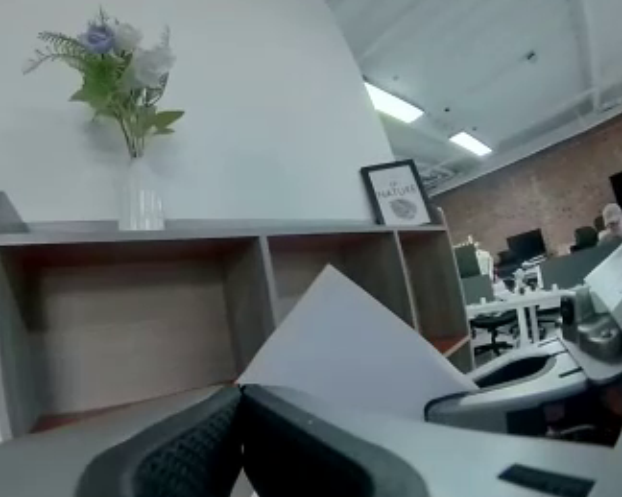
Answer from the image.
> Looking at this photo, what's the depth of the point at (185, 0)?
about 20.7 in
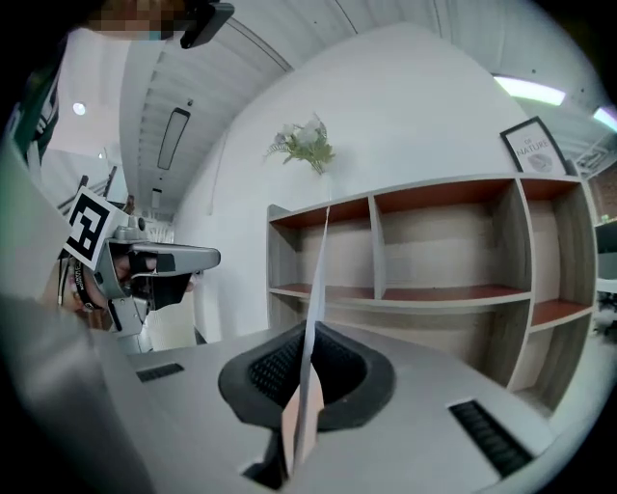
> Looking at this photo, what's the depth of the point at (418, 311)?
about 11.6 in
